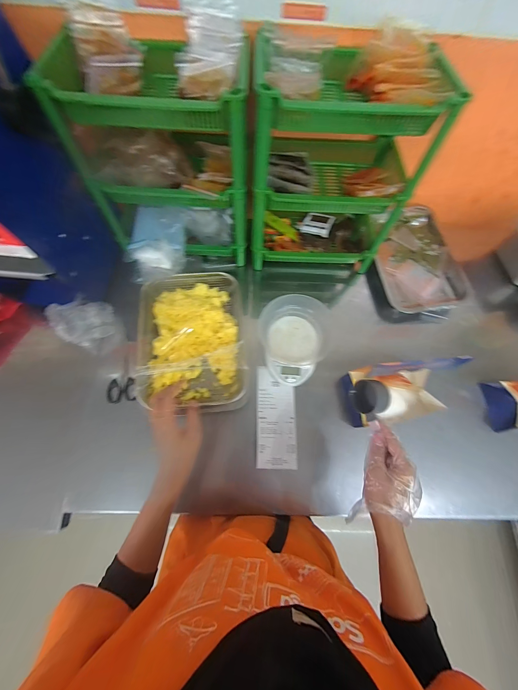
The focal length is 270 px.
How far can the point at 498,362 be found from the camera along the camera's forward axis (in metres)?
0.742

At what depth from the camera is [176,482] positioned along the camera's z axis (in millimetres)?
392

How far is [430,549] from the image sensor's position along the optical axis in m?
1.383

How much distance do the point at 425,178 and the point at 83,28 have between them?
0.775 meters

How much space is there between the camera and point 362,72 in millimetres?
435

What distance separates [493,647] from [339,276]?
1714 millimetres

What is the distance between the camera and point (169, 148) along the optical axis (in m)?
0.489

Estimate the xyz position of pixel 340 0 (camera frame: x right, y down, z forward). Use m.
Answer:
(0.123, -0.520, 0.401)

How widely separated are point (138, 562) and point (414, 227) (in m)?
0.908

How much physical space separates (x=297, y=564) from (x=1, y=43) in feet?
2.398

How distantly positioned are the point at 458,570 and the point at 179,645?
1.716 m

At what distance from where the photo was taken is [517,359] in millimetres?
716

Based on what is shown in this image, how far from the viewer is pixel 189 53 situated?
1.330 ft

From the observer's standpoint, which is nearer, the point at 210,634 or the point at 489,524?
the point at 210,634

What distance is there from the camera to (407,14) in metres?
0.411

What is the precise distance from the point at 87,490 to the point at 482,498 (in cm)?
80.0

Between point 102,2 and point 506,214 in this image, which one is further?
point 506,214

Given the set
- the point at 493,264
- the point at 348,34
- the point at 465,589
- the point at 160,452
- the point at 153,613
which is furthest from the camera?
the point at 465,589

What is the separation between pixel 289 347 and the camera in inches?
21.22

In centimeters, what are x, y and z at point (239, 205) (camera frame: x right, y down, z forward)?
(-3.8, -27.0, 51.3)

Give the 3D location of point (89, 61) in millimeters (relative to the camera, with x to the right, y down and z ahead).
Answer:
(-266, -445, 417)

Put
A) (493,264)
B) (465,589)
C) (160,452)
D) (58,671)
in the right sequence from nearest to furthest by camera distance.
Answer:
(58,671), (160,452), (493,264), (465,589)

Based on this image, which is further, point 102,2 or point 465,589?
point 465,589
